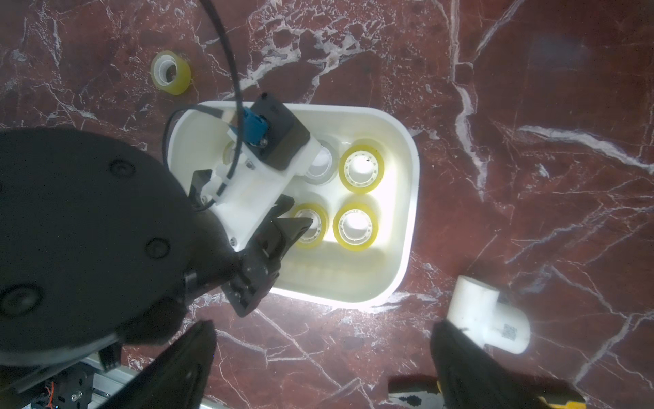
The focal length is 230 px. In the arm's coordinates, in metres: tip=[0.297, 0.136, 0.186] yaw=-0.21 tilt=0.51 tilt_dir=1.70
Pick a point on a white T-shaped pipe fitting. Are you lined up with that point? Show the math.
White T-shaped pipe fitting: at (491, 322)
Where the gripper would land: (350, 251)
Error right in the image ≈ 0.130 m
Error up in the image ≈ -0.050 m
Image right, in the arm's axes = (cos(yaw), sin(yaw)) = (cos(-0.21), sin(-0.21)) = (0.978, -0.208)
Image up, in the arm's axes = (-sin(yaw), cos(yaw)) = (0.208, 0.978)
Move = error right · image right + error up · image up = 0.130 · (0.978, -0.208) + (-0.050) · (0.208, 0.978) = (0.117, -0.076) m
Target = tip + move = (0.297, 0.136) + (0.117, -0.076) = (0.414, 0.060) m
Distance to move = √(0.117² + (-0.076)²) = 0.140 m
Lined up (within 0.02 m)? 0.140 ≥ 0.02, so no
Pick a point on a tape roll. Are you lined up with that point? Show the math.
Tape roll: at (169, 69)
Where the gripper would land: (350, 251)
Error right in the image ≈ -0.243 m
Error up in the image ≈ 0.219 m
Image right, in the arm's axes = (cos(yaw), sin(yaw)) = (cos(-0.21), sin(-0.21)) = (0.978, -0.208)
Image up, in the arm's axes = (-sin(yaw), cos(yaw)) = (0.208, 0.978)
Move = error right · image right + error up · image up = -0.243 · (0.978, -0.208) + 0.219 · (0.208, 0.978) = (-0.192, 0.265) m
Target = tip + move = (0.297, 0.136) + (-0.192, 0.265) = (0.105, 0.401) m
Distance to move = √((-0.192)² + 0.265²) = 0.327 m
Lined up (within 0.02 m)? 0.327 ≥ 0.02, so no
